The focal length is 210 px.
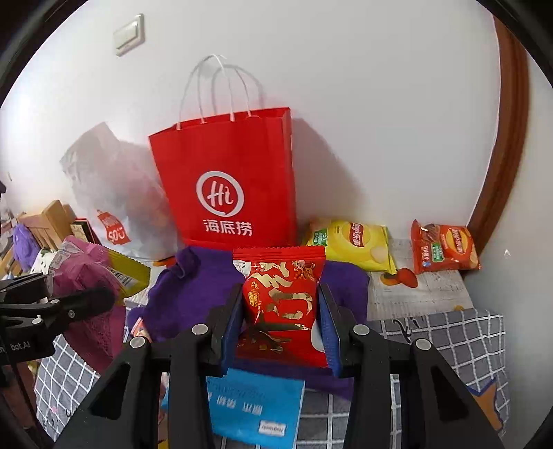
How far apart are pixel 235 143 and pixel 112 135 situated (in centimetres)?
27.7

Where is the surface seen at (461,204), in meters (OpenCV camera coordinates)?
(0.432, -0.073, 0.368)

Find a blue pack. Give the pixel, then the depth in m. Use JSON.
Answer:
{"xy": [252, 408], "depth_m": 0.164}

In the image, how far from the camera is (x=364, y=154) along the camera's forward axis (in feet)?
1.164

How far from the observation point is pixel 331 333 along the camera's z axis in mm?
81

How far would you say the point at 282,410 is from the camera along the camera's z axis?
0.533 feet

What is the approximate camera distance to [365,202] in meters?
0.418

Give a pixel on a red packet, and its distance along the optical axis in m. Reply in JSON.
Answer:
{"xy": [281, 301], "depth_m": 0.102}

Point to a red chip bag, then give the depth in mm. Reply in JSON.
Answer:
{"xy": [442, 249], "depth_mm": 354}

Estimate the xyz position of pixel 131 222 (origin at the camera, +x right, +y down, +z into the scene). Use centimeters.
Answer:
(-29.1, -2.5, 34.4)

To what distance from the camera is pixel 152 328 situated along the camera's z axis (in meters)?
0.265

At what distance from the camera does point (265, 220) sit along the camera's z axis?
0.341 metres

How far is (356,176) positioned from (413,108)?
0.181 metres

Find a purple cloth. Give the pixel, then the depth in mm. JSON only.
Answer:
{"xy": [193, 290], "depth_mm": 363}

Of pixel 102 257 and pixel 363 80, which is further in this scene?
pixel 363 80

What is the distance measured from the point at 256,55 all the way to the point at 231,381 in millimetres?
463

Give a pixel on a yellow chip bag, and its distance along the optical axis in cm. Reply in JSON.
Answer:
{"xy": [356, 245], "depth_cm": 38.3}

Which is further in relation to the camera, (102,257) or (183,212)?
(183,212)

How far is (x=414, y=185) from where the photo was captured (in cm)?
37.1

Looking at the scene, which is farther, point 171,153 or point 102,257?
point 171,153

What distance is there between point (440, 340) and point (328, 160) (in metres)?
0.377

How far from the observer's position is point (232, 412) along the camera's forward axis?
16.0cm
